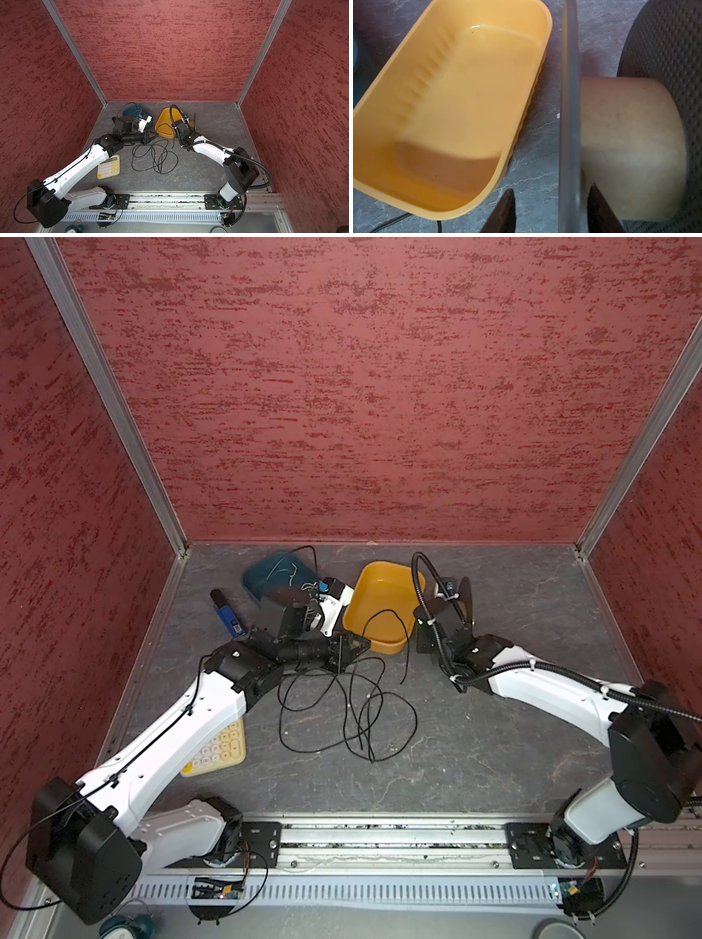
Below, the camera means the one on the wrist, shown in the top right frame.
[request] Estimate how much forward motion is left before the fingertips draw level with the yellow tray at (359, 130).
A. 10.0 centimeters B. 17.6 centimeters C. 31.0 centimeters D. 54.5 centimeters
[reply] A
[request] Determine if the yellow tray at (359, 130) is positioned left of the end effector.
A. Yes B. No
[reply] A
